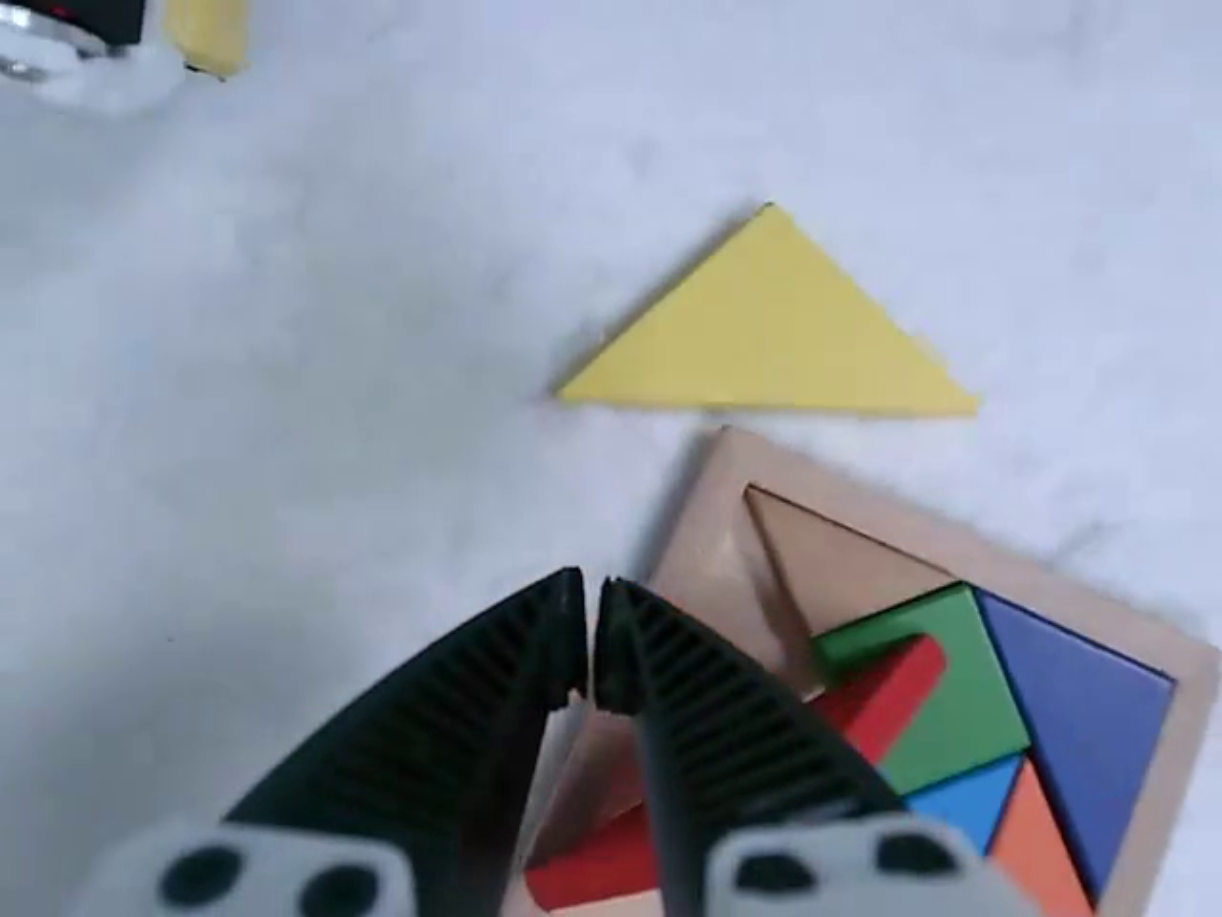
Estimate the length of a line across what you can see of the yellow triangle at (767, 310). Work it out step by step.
Real size ≈ 4.7 cm
Opposite edges: (765, 409), (771, 203)
Size in pixels = √((771 − 765)² + (409 − 203)²) = 206 px
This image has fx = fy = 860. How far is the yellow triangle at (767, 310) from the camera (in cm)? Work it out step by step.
Depth = focal length × real size ÷ size in pixels = 860 × 4.7 ÷ 206 = 19.6 cm
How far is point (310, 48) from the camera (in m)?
0.204
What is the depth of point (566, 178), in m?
0.202
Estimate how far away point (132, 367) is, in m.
0.189
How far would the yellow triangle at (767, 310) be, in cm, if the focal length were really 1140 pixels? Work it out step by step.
Depth = focal length × real size ÷ size in pixels = 1140 × 4.7 ÷ 206 = 26.0 cm
